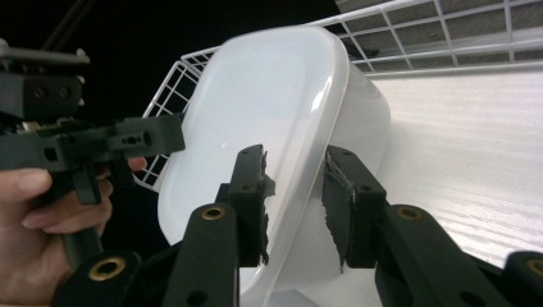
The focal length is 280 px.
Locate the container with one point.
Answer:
(256, 96)

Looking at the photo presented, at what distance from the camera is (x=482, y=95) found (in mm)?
268

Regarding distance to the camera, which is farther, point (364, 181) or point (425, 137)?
point (425, 137)

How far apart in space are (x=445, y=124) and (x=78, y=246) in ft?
1.148

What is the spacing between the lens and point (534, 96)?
23.9cm

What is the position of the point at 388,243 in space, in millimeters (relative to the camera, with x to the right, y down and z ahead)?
(28, 22, 66)

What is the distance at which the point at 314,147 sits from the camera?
163mm

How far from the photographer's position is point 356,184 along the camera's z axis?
0.257 feet

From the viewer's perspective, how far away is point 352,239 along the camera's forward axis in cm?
7.9

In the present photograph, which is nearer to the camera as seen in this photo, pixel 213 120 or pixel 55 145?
pixel 55 145

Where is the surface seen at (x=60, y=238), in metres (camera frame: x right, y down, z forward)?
(-0.169, 0.069, 0.222)

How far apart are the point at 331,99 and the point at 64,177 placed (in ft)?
0.647

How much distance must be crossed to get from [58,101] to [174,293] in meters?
0.227

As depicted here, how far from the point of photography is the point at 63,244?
22.0 centimetres

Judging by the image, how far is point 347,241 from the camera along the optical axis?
0.080 meters

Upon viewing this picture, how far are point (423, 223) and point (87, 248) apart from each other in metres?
0.248

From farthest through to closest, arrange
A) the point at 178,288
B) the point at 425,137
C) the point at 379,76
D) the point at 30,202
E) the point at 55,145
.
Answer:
1. the point at 379,76
2. the point at 425,137
3. the point at 30,202
4. the point at 55,145
5. the point at 178,288

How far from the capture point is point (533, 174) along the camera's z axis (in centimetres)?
22.3
